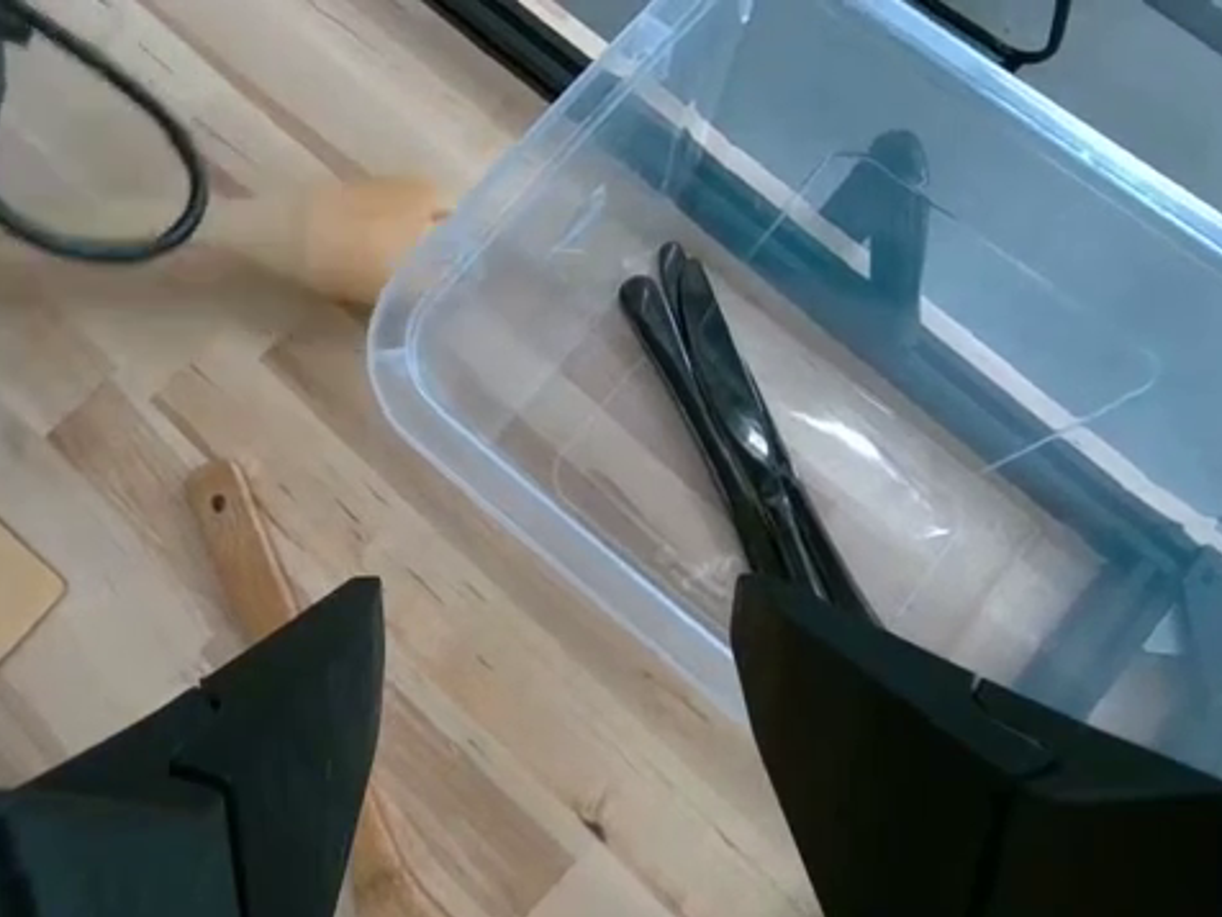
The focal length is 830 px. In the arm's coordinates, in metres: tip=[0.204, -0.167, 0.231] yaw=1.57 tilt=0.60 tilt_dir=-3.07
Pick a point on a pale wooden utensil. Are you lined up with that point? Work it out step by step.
Pale wooden utensil: at (252, 576)
Spot straight below the gripper: (549, 649)
Error right in the picture ~ -0.124 m
Error up in the picture ~ 0.030 m
Picture right, in the arm's axes = (cos(yaw), sin(yaw)) = (cos(1.57), sin(1.57)) = (0.001, 1.000)
Picture up, in the arm's axes = (-sin(yaw), cos(yaw)) = (-1.000, 0.001)
Move = error right * picture right + error up * picture up = -0.124 * (0.001, 1.000) + 0.030 * (-1.000, 0.001) = (-0.030, -0.124) m
Target = tip + move = (0.204, -0.167) + (-0.030, -0.124) = (0.174, -0.291) m
Distance to move = sqrt((-0.030)**2 + (-0.124)**2) = 0.128 m
Lined up (within 0.02 m)? 0.128 >= 0.02, so no
